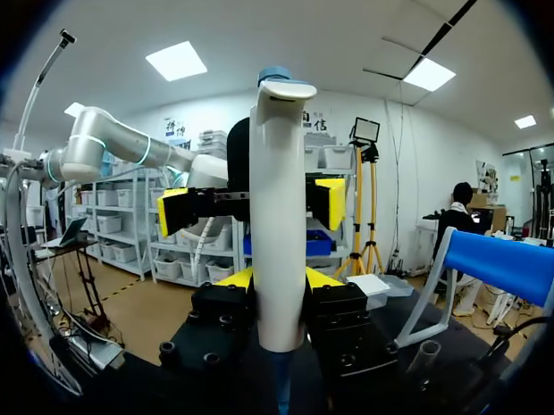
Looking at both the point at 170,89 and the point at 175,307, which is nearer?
the point at 175,307

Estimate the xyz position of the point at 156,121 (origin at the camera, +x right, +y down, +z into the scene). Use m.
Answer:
(-1.970, -1.370, 2.380)

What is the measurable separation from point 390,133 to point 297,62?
1.626 meters

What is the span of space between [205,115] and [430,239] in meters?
3.822

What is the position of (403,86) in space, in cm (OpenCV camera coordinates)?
(173.5, -165.2, 174.3)

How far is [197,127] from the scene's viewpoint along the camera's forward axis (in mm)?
2344

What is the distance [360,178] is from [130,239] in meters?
2.877

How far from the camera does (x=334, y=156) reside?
1745mm

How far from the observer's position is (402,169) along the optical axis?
222.3 cm

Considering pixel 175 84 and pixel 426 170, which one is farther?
pixel 426 170

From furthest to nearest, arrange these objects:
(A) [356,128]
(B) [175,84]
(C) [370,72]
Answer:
(B) [175,84] > (C) [370,72] > (A) [356,128]

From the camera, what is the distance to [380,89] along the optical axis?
1.984 m

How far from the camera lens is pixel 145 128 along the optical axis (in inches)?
94.33

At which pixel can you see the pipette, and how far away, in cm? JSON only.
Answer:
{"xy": [279, 215], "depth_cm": 7.1}

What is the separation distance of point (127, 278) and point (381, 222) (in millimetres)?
3532

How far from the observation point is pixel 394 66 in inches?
55.41

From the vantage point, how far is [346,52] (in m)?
1.383

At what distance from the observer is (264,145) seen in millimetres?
68
